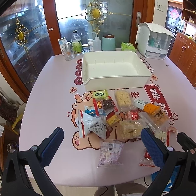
Between the table at (49, 93) and point (52, 112), the greater distance from the camera belongs to the table at (49, 93).
From the lens, point (66, 140) is about 29.5 centimetres away.
The camera sees point (149, 119) at a depth of 28.3 centimetres.
The distance from the camera to point (21, 109) is 107.7 centimetres.
In this image, the depth of point (116, 121) is roughly 31.7 centimetres.
Along the camera's viewing axis, point (126, 113) is 33.3 centimetres out.
